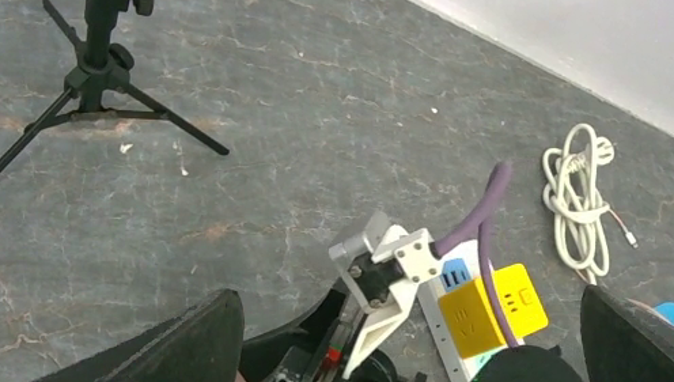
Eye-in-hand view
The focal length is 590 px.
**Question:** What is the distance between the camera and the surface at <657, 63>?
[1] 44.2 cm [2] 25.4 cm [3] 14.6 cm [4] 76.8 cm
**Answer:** [4]

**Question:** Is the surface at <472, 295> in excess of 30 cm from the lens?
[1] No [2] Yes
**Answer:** [2]

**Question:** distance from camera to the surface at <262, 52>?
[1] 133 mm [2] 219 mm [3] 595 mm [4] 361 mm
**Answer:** [3]

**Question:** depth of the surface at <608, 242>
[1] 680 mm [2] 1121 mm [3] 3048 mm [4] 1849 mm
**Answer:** [1]

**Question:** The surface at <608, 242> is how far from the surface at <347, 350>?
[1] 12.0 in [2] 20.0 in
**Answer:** [2]

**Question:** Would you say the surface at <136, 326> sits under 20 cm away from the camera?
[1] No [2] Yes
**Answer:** [1]

